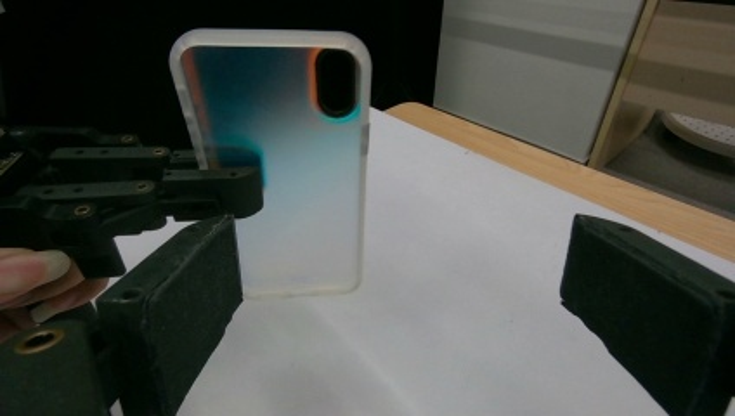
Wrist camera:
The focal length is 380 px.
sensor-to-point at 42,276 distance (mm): 136
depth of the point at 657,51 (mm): 1118
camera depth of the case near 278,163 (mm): 175
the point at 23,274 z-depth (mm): 131
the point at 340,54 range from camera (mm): 143
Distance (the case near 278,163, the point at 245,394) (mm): 160
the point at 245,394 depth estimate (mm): 241
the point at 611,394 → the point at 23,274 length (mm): 301
